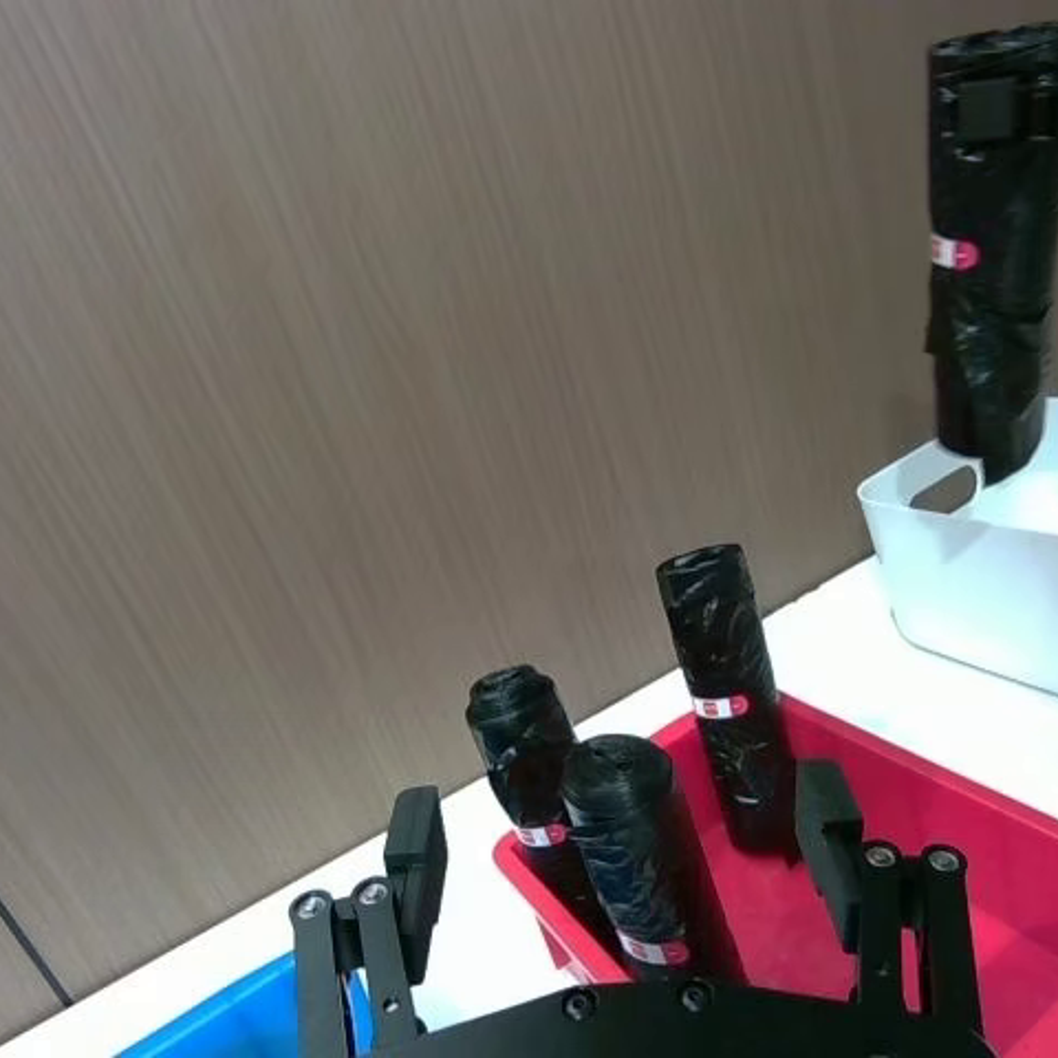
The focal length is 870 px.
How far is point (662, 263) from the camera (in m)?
0.60
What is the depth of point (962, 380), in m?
0.36
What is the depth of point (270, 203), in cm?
48.5
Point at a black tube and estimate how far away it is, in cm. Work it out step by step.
Pixel: (704, 585)
Endpoints: (696, 552), (777, 852)
Apparent span = √((777 - 696)² + (852 - 552)²) = 311 px
Physical span ≈ 16.3 cm
Distance = focal length × physical span / apparent span = 870 × 16.3 / 311 = 45.6 cm
